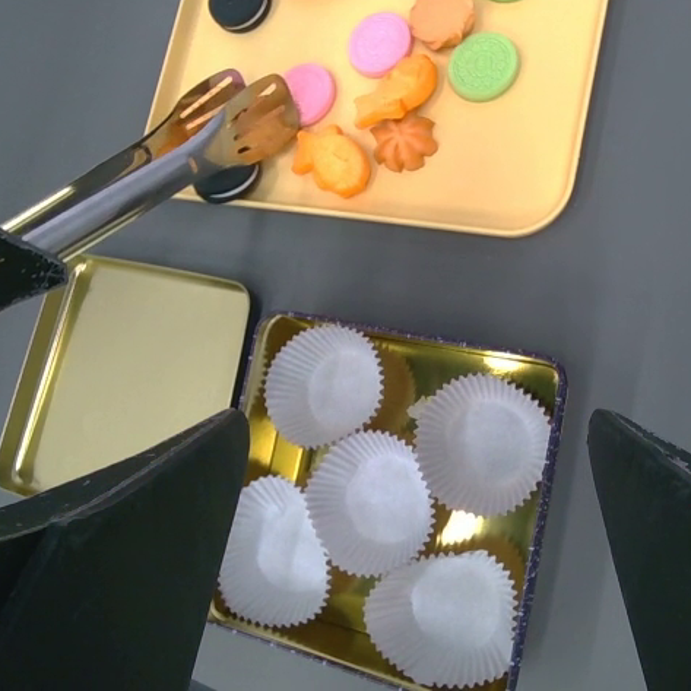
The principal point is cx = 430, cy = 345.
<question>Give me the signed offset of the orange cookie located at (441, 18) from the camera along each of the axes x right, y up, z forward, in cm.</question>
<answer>[0.7, 20.5, 35.6]</answer>
